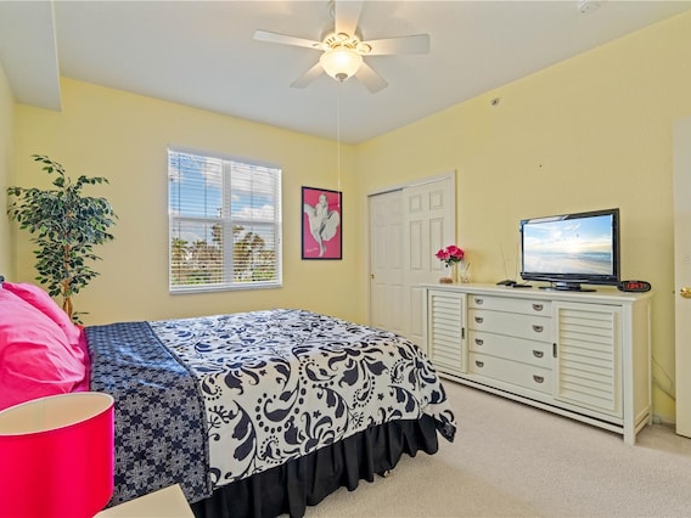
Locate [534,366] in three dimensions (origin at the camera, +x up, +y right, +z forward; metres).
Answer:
(-0.82, 1.44, 2.70)

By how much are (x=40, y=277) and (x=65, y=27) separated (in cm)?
194

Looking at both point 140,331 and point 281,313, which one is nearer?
point 140,331

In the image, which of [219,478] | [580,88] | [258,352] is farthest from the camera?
[580,88]

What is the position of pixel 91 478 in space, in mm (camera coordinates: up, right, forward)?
(-418, -484, 656)

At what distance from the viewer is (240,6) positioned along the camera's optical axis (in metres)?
2.22

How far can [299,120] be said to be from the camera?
13.5 ft

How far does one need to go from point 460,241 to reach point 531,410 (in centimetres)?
172

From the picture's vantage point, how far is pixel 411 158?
4281 millimetres

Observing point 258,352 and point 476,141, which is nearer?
point 258,352

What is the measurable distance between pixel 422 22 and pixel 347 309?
3.50 m

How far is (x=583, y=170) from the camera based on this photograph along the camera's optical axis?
2.86m

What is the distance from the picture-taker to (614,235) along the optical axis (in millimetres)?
2448

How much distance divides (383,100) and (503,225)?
1739mm

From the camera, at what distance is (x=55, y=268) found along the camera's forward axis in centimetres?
273

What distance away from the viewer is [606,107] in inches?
108

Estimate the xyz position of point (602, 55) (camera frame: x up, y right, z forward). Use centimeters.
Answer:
(157, 197, 274)

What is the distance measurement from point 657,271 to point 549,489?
1.73m

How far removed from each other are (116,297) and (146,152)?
4.78 feet

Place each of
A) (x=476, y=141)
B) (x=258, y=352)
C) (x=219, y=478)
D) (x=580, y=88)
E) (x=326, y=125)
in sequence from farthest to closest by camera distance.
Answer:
(x=326, y=125) → (x=476, y=141) → (x=580, y=88) → (x=258, y=352) → (x=219, y=478)

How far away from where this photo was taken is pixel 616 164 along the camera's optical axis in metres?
2.69

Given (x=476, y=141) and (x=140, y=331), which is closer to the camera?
(x=140, y=331)

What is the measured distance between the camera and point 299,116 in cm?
397
